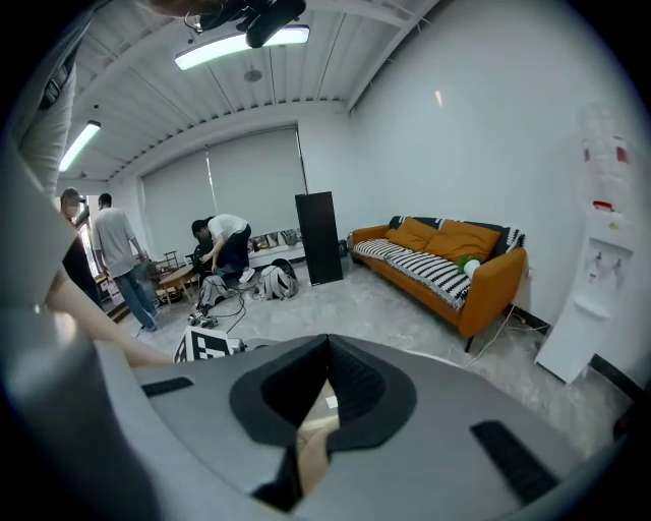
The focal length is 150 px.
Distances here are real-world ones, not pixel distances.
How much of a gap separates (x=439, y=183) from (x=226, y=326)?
2615 mm

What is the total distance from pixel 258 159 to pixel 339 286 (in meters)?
2.743

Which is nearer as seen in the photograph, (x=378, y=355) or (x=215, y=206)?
(x=378, y=355)

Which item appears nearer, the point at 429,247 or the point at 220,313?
the point at 429,247

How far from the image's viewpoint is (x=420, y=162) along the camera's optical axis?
1405 millimetres

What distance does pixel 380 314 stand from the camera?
1225mm

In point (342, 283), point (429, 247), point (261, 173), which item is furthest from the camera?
point (261, 173)

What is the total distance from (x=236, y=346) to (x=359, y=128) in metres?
3.432

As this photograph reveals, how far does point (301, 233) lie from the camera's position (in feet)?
5.693

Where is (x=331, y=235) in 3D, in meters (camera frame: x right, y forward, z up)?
(0.039, 1.776, 0.293)

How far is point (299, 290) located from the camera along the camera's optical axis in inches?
74.31

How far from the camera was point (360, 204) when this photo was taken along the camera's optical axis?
2859 mm

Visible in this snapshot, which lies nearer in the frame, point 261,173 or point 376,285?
point 376,285

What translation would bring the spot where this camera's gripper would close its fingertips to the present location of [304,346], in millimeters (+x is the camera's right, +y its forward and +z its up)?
(-8, -18, -1)

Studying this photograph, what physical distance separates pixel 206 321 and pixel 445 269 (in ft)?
7.196

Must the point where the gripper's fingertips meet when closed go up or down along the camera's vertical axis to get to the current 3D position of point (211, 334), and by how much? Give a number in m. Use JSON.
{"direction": "down", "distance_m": 0.047}

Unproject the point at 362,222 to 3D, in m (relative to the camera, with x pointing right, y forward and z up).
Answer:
(0.693, 2.961, 0.762)

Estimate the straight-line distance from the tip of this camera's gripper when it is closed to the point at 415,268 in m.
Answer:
1.173

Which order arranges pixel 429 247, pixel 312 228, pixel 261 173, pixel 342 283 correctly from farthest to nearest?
pixel 261 173 > pixel 342 283 > pixel 312 228 > pixel 429 247

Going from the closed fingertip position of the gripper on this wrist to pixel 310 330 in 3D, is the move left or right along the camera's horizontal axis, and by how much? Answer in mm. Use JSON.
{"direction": "left", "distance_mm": 133}

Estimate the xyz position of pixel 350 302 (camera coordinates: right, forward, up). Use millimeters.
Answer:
(223, 1472, -415)

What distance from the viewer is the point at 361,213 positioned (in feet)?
9.538

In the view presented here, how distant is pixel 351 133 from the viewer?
2464 mm

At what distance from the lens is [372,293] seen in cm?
154.9

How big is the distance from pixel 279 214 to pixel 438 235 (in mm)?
2639

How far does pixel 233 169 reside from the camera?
2.406 m

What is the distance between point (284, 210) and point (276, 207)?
0.552 ft
